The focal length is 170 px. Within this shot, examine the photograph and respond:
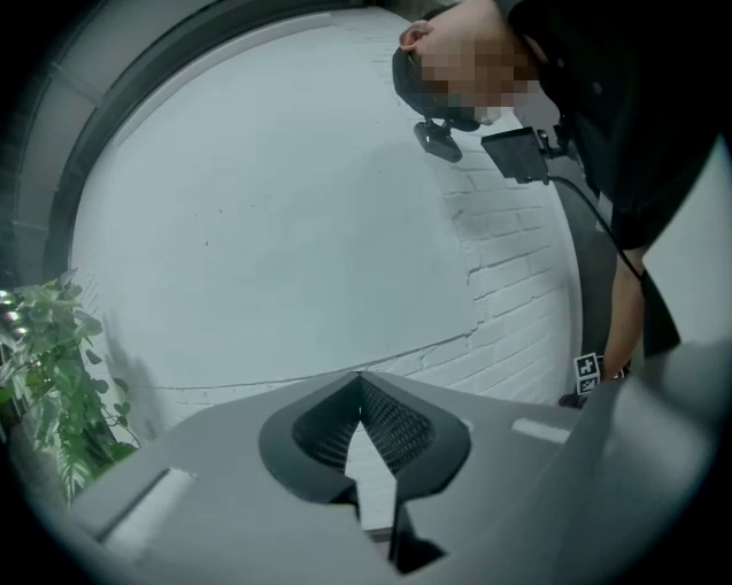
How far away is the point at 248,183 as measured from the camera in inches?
12.99

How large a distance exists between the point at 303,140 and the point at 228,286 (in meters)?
0.395

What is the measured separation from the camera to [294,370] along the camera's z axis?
0.366 metres

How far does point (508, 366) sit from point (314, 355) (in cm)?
51.2

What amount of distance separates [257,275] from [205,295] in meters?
0.175

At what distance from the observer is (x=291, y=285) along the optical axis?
1.152 ft

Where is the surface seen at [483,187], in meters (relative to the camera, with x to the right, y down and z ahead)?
(0.296, -0.265, 0.350)

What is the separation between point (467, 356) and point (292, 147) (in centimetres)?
66.3

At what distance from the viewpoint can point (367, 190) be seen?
0.342m

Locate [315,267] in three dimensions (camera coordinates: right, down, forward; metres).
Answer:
(-0.105, -0.053, 0.350)

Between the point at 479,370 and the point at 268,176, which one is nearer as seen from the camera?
the point at 268,176

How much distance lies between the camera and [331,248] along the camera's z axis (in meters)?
0.348

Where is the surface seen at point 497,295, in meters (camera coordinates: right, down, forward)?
(0.322, 0.009, 0.368)

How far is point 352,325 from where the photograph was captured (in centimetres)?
36.1

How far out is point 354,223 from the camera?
34.6cm

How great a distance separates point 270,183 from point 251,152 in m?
0.130

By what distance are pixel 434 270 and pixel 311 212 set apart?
0.292 metres

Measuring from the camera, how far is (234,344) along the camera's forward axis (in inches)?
14.10

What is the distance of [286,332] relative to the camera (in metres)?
0.359
